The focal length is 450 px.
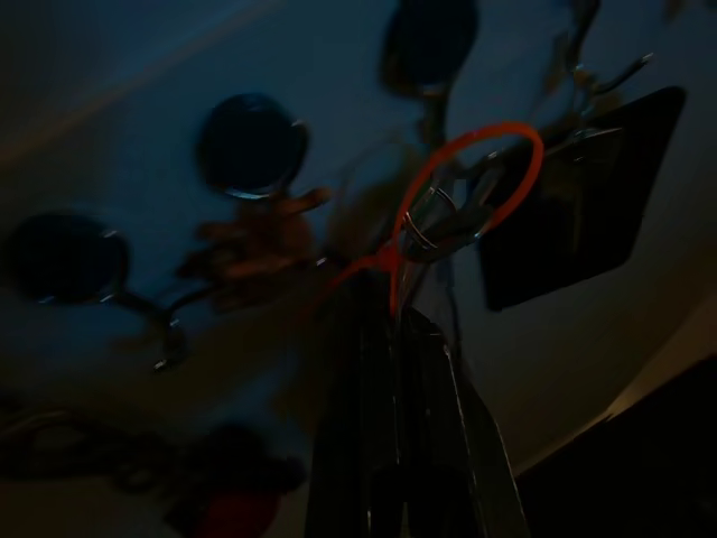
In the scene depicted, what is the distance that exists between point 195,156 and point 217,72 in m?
0.016

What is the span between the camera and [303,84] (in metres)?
0.085

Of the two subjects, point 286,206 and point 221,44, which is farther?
point 286,206

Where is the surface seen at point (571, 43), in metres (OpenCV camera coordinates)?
(0.053, -0.056, 0.109)

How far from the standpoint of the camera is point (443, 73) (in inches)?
3.82

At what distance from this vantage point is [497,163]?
0.116 m

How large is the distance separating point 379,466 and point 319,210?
2.23 inches

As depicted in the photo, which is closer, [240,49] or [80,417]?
[240,49]

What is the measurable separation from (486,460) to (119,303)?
0.243ft

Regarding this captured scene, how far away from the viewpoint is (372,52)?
8.8 centimetres

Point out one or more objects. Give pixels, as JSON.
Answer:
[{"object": "key ring", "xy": [431, 213]}]

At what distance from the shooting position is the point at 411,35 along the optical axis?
0.291 ft

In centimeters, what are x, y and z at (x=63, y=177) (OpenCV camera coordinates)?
(-4.9, -1.6, 7.5)

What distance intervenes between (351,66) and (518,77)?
0.149ft

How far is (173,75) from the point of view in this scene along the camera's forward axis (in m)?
0.074

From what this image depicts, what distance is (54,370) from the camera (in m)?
0.090

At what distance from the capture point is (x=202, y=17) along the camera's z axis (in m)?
0.071
